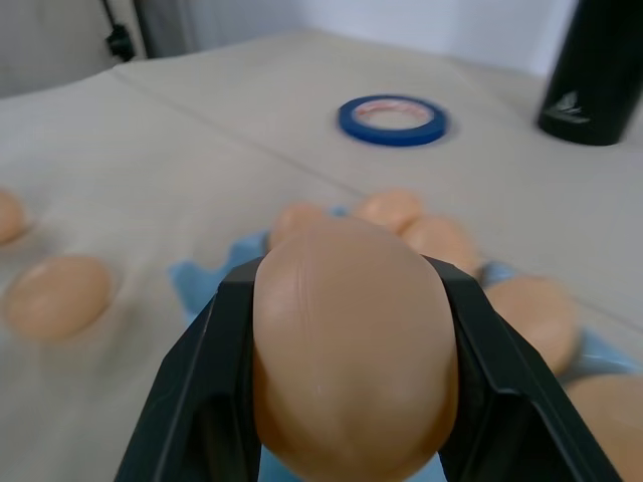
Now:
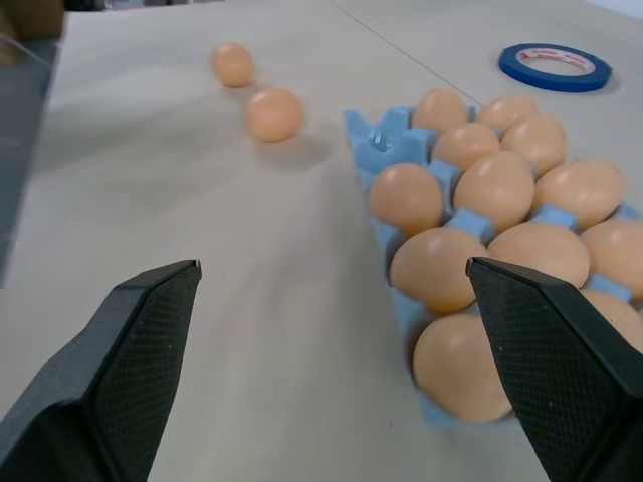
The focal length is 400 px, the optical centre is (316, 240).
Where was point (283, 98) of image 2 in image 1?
[67, 268]
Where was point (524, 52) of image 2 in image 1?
[360, 108]
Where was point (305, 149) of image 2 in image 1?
[126, 327]
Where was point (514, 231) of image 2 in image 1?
hidden
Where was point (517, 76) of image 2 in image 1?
[362, 137]
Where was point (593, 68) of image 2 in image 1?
[431, 114]
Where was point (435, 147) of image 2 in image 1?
hidden
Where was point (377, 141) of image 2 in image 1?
hidden
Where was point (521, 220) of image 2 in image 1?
hidden
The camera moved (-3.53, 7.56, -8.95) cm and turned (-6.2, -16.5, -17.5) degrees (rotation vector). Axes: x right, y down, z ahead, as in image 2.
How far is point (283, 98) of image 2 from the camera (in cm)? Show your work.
In image 1: (67, 268)
Lens distortion: small
Without the rotation = (67, 268) rotated by (6.2, 16.5, 17.5) degrees = (212, 173)
Disparity in y = 173 - 98 = 75 px
Pixels from centre = 173 - 240 = -67 px
Depth = (focal length * move down - pixels from centre * move ahead) / disparity = (400 * 7.56 - (-67) * (-8.95)) / 75 = (3024 - 599.65) / 75 = 2424.35 / 75 = 32.3 cm
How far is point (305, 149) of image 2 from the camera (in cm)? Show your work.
In image 1: (126, 327)
Lens distortion: small
Without the rotation = (126, 327) rotated by (6.2, 16.5, 17.5) degrees = (244, 239)
Disparity in y = 239 - 149 = 90 px
Pixels from centre = 239 - 240 = -1 px
Depth = (focal length * move down - pixels from centre * move ahead) / disparity = (400 * 7.56 - (-1) * (-8.95)) / 90 = (3024 - 8.95) / 90 = 3015.05 / 90 = 33.5 cm
